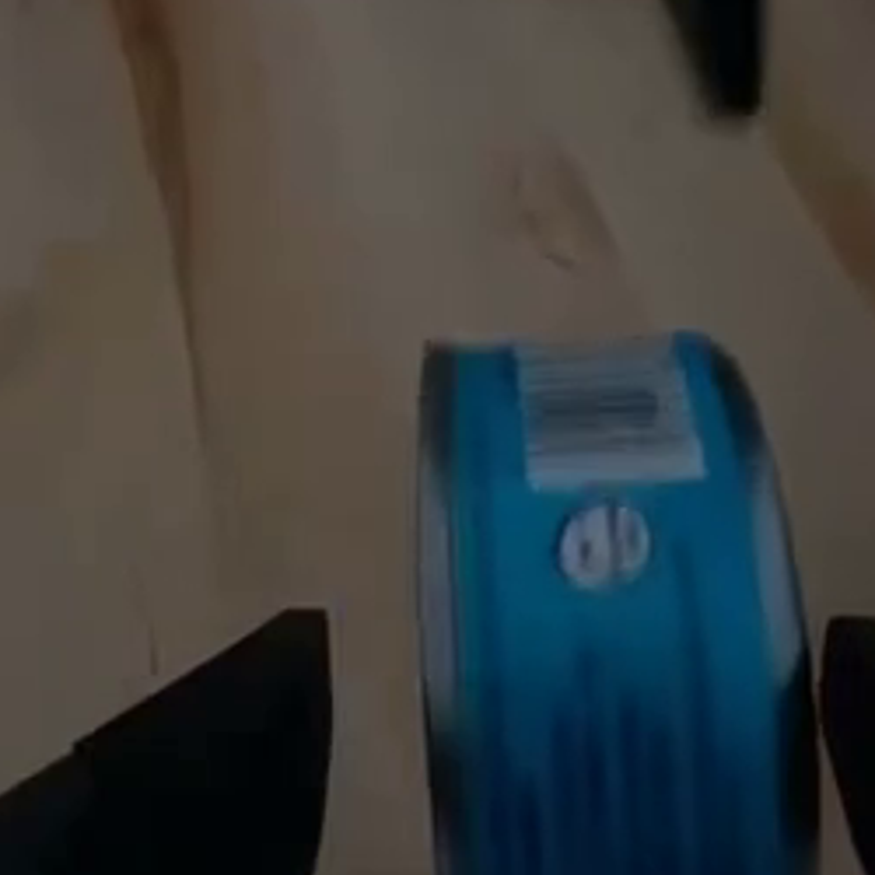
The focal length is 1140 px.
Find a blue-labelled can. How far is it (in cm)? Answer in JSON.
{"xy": [607, 582], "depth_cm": 9.3}
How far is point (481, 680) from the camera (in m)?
0.091
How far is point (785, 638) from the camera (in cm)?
9.2
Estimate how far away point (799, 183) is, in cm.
24.3
